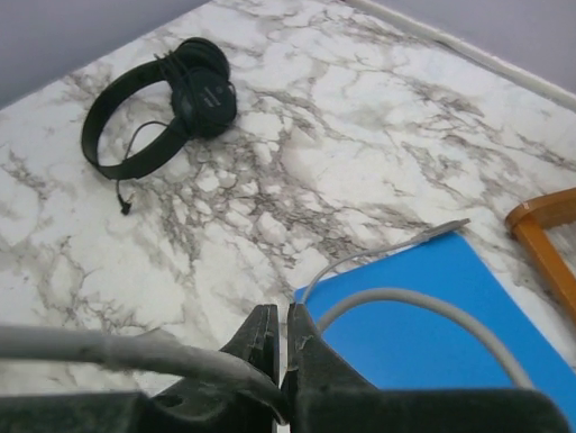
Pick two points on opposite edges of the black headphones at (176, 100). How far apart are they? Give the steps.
Actual size: about 18.1 cm
Edges: (83, 153), (229, 72)
Size in pixels = sqrt((229 - 83)^2 + (153 - 72)^2) = 167 px
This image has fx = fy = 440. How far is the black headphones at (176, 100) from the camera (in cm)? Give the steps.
Depth = focal length * actual size / size in pixels = 440 * 18.1 / 167 = 47.7 cm
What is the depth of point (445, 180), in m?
0.44
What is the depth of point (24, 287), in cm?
40.0
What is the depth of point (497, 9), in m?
0.51
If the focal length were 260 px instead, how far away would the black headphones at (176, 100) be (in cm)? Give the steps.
Depth = focal length * actual size / size in pixels = 260 * 18.1 / 167 = 28.2 cm
